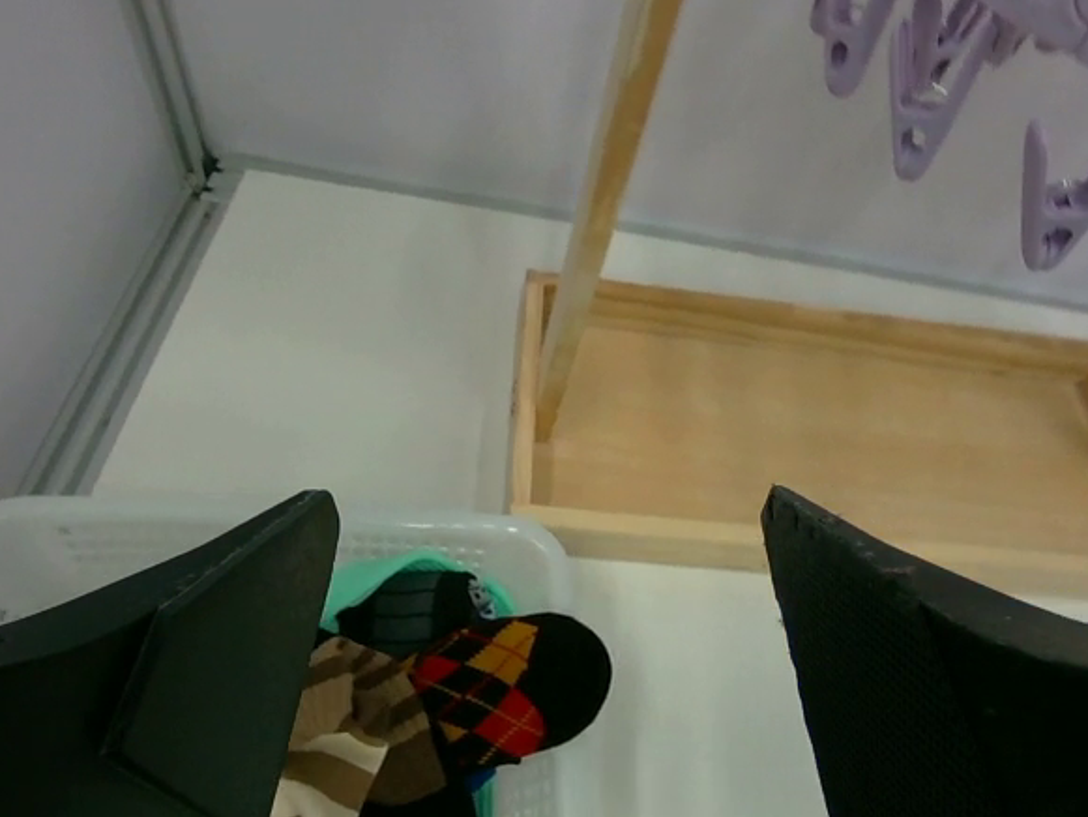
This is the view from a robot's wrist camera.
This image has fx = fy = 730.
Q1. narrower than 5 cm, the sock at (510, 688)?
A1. No.

